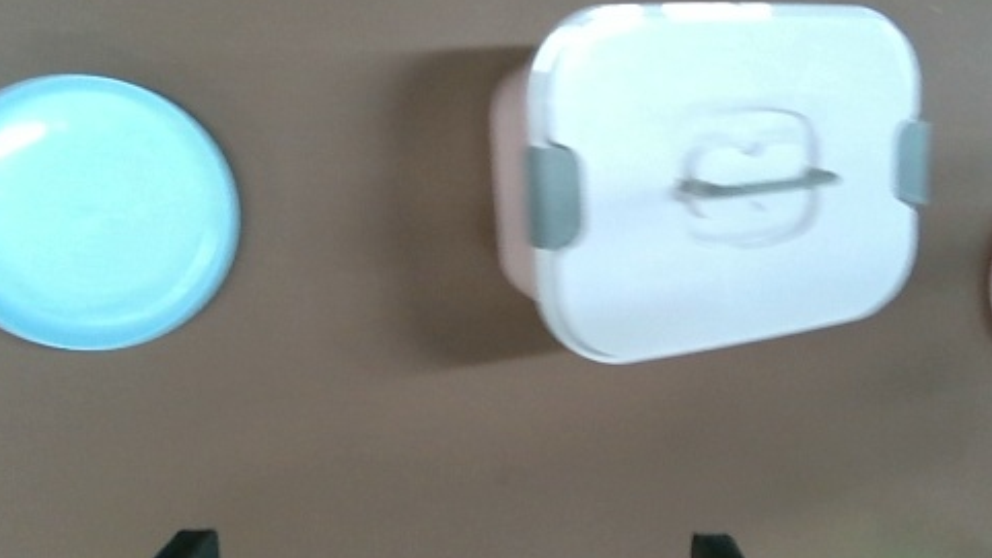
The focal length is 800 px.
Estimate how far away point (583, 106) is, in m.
0.511
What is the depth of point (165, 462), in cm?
59.2
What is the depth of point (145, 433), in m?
0.585
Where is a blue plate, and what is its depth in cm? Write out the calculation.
Location: (79, 200)
Opposite edges: (82, 75), (82, 349)
Apparent size = 349 − 75 = 274 px
True size ≈ 18.6 cm
Distance = focal length × true size ÷ apparent size = 800 × 18.6 ÷ 274 = 54.3 cm
